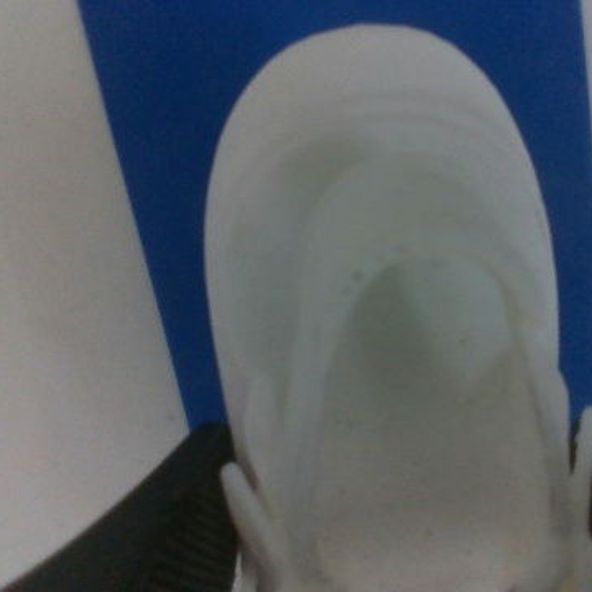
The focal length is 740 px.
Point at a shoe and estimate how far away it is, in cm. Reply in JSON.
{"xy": [403, 490], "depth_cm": 13.9}
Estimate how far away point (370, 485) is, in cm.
14.0
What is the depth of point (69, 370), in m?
0.170
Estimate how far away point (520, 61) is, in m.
0.143
